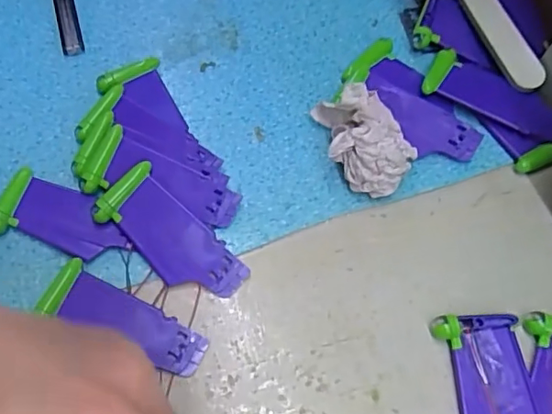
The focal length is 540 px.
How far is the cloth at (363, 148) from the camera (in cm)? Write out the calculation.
Endpoints: (335, 98), (396, 191)
True span ≈ 6.6 cm
Apparent span = √((396 - 335)² + (191 - 98)²) = 111 px
Depth = focal length × true span / apparent span = 540 × 6.6 / 111 = 32.1 cm
